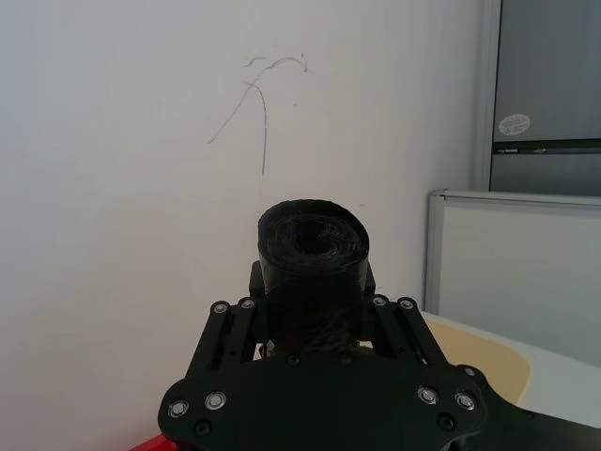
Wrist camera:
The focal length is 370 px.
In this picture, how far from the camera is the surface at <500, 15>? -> Relative to the camera, the surface at <500, 15> sits at a depth of 0.853 m.
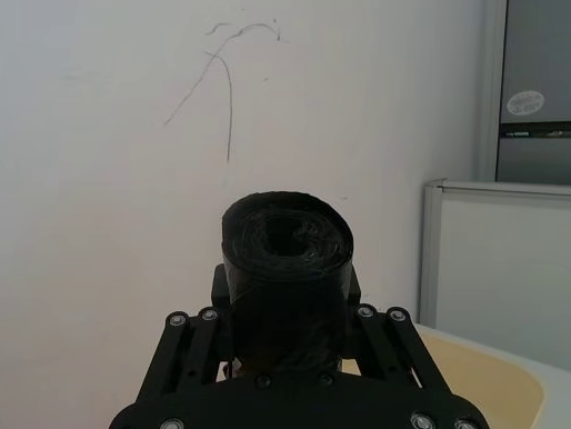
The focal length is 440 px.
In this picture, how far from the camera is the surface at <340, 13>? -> Relative to the camera, the surface at <340, 13> sits at a depth of 0.510 m.
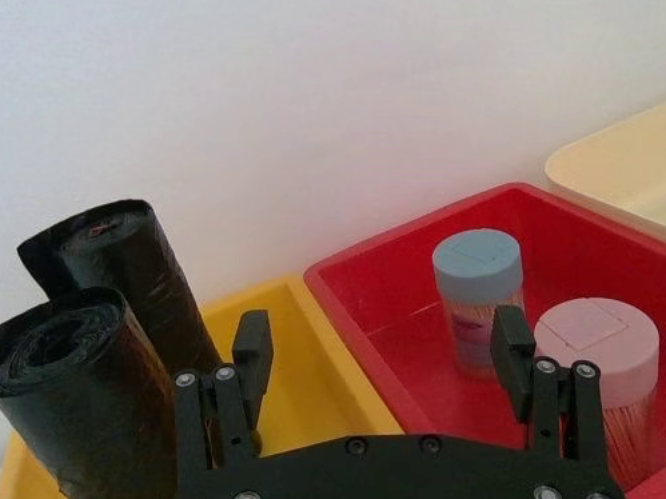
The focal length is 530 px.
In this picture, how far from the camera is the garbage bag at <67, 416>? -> Relative to the camera, the garbage bag at <67, 416> sits at a depth of 0.155 m.
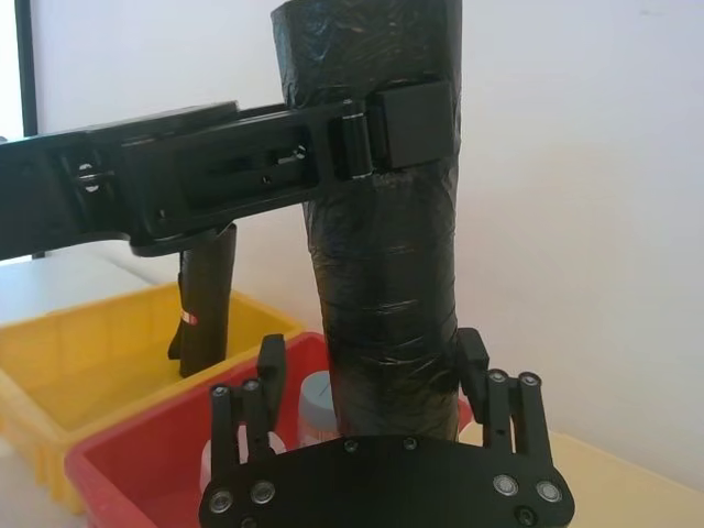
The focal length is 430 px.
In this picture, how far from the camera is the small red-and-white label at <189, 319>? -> Relative to the camera, the small red-and-white label at <189, 319> sits at a depth of 0.412 m.
